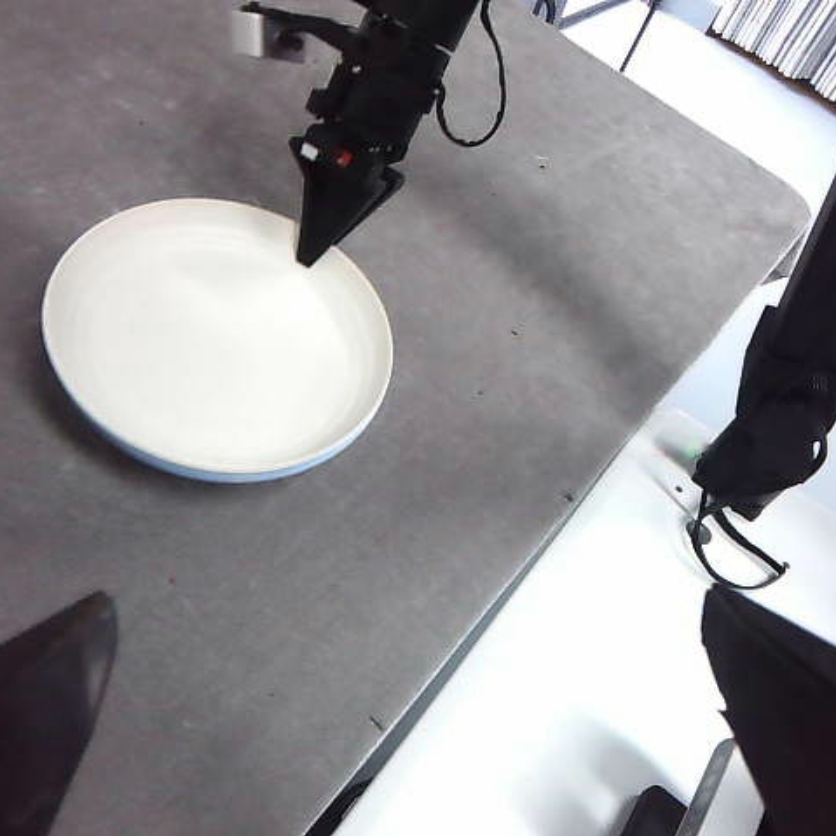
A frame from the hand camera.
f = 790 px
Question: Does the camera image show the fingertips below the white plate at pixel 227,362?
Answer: Yes

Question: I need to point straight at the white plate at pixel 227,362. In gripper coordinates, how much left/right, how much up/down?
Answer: Left 0.124 m, down 0.077 m

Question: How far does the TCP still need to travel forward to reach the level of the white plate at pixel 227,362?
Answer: Roughly 0.401 m

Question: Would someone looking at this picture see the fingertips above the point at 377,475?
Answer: No

